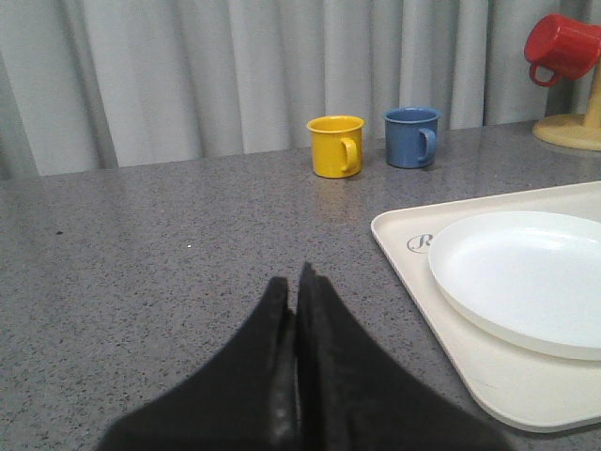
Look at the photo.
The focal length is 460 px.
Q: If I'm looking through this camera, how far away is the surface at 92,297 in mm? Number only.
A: 413
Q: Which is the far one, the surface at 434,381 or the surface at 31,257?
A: surface at 31,257
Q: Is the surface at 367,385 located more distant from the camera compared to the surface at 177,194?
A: nope
